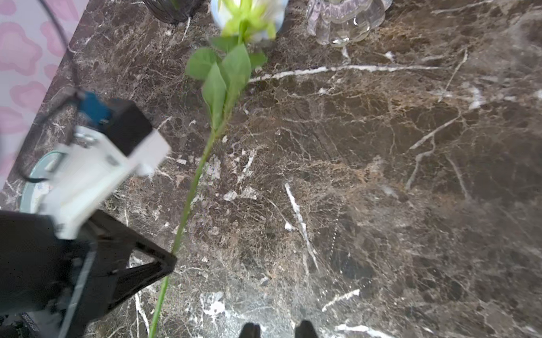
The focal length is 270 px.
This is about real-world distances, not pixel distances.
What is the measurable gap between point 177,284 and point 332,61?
0.293 metres

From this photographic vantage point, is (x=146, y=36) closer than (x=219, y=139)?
No

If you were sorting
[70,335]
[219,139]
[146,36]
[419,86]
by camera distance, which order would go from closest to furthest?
[70,335] < [419,86] < [219,139] < [146,36]

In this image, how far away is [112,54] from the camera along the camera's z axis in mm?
491

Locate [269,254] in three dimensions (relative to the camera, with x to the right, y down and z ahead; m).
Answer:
(-0.002, 0.082, 0.266)

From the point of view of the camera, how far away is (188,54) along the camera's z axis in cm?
40.5

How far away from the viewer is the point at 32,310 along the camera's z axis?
6.09 inches

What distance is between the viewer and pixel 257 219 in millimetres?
283

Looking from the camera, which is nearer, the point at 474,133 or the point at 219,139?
the point at 474,133

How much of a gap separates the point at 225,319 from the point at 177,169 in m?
0.183

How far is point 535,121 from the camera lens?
0.210 metres

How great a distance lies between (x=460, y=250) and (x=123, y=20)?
0.606 metres

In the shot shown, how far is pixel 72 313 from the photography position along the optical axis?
0.489ft

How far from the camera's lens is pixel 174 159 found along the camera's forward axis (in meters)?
0.358

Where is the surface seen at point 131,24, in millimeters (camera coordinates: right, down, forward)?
(-248, -238, 492)

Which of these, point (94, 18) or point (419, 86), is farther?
point (94, 18)

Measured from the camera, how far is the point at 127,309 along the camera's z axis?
0.320 meters

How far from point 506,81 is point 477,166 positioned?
0.073m

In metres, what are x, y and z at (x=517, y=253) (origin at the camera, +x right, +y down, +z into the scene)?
(0.180, 0.058, 0.190)

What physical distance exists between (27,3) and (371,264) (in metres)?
0.753

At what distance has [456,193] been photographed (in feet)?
0.712

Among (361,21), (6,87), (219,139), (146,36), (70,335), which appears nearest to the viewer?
(70,335)

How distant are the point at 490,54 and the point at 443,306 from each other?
204mm
